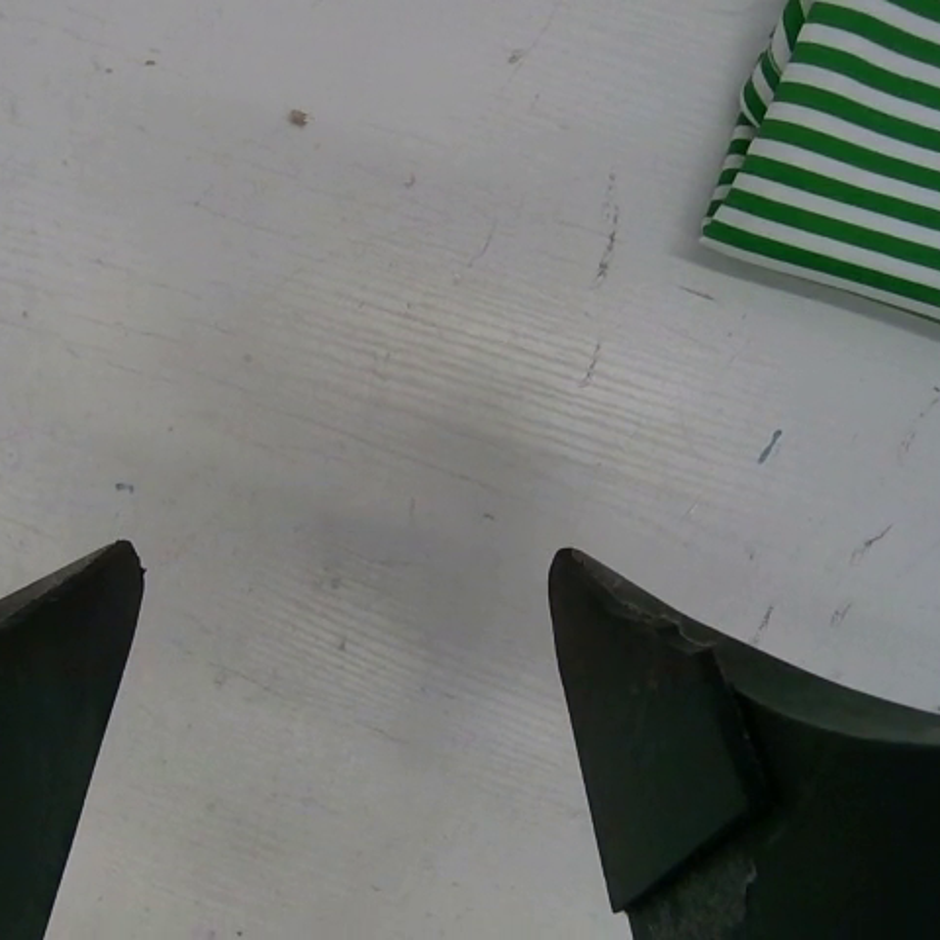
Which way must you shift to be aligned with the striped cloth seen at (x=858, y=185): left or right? Right
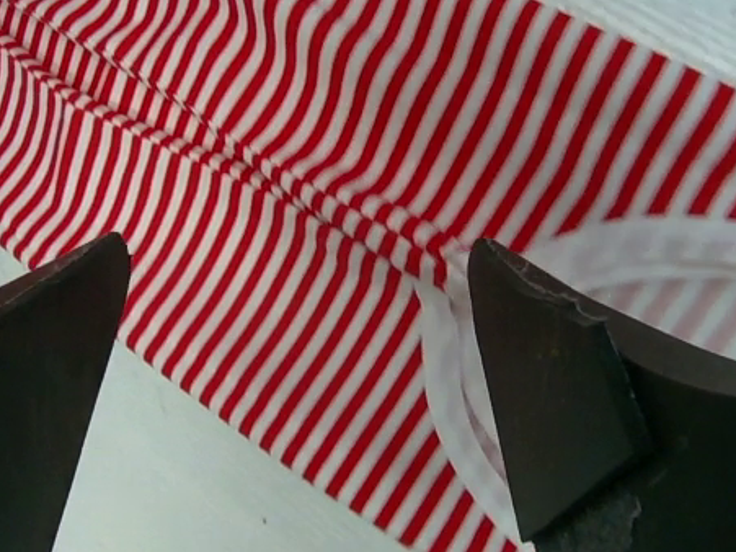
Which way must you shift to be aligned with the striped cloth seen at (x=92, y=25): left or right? Left
